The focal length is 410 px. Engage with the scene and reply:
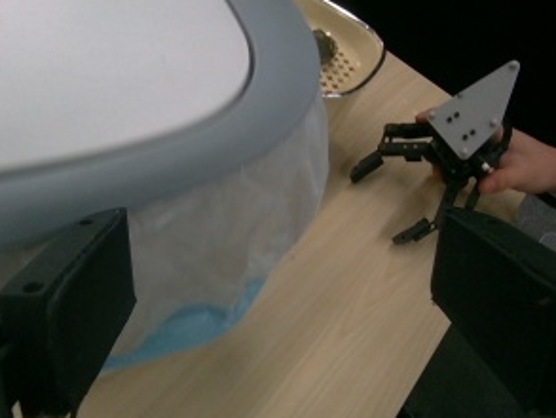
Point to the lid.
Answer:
[33,82]

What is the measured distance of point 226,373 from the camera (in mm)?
321

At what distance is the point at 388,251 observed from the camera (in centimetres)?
43.0

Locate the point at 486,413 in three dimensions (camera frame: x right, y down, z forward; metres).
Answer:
(0.428, 0.421, 0.888)

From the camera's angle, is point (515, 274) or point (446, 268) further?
point (446, 268)

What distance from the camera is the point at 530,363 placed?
0.075m

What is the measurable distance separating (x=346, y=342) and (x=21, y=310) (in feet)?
1.098

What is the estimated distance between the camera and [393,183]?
485mm

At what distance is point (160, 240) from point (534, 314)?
0.318ft

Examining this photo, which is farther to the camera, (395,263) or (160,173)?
(395,263)

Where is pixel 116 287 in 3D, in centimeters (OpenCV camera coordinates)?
(-3.5, 1.7, 8.7)

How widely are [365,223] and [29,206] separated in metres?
0.380

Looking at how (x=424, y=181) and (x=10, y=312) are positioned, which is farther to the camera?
(x=424, y=181)

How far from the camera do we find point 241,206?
0.150 meters

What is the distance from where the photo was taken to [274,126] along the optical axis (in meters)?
0.132

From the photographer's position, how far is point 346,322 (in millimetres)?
375

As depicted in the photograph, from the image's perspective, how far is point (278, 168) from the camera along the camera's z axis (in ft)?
0.505

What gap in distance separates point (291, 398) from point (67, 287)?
297 millimetres
